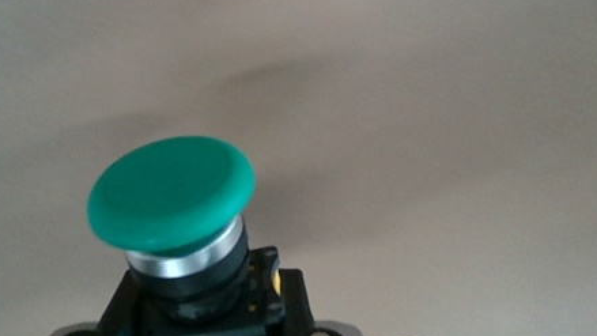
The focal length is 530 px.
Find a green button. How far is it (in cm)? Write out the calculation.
Pixel: (176, 191)
Edges: (88, 205), (255, 183)
Apparent size = √((255 − 88)² + (205 − 183)²) = 168 px
Physical size ≈ 3.9 cm
Distance from the camera = focal length × physical size ÷ apparent size = 530 × 3.9 ÷ 168 = 12.3 cm
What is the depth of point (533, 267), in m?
0.21
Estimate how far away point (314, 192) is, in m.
0.19
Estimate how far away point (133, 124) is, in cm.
17.5
